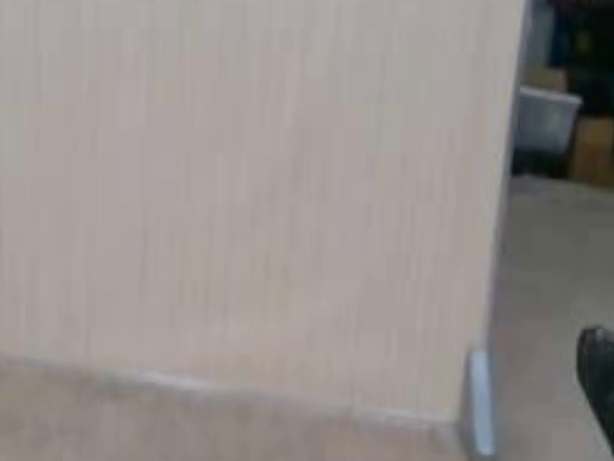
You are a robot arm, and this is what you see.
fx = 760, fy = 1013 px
Question: Point column 382, row 85 from point column 429, row 179, distance, in m? Reply in plain English.
Answer: From point column 382, row 85 to point column 429, row 179 it is 0.13 meters.

Question: What's the depth to point column 321, row 279, in m? Reply in plain English.
Answer: Seen from the camera, point column 321, row 279 lies at a depth of 1.25 meters.

Question: Estimate depth: point column 429, row 179. Answer in m. Reply in plain English.
Answer: The distance between the lens and point column 429, row 179 is 1.21 meters.

Question: How much is the distance from point column 41, row 344 to point column 321, row 279, in m? Reply in plain English.
Answer: Measured in 3D, the distance from point column 41, row 344 to point column 321, row 279 is 0.49 meters.

Question: Give me the depth of point column 334, row 386. Answer in m. Reply in plain English.
Answer: From where the picture was taken, point column 334, row 386 is about 1.28 meters away.

